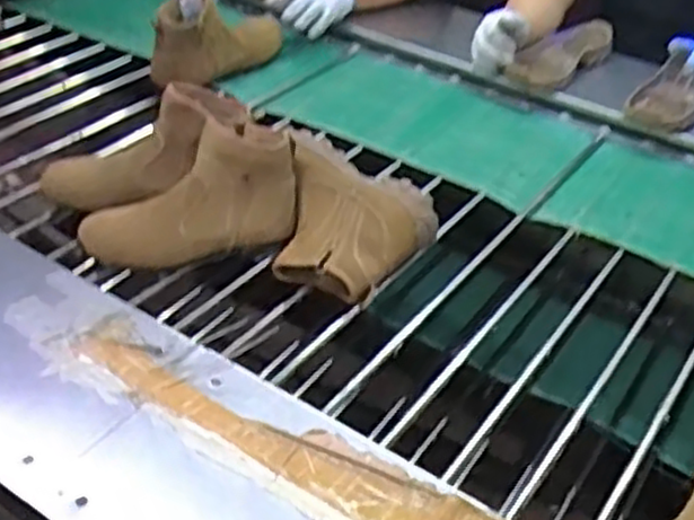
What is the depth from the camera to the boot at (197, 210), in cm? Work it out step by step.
Opposite edges: (78, 226), (295, 181)
True size across the line of sight ≈ 27.9 cm
Size in the image = √((295 − 78)² + (226 − 181)²) = 222 px
Focal length ≈ 830 px
Distance = focal length × true size ÷ size in the image = 830 × 27.9 ÷ 222 = 104.3 cm
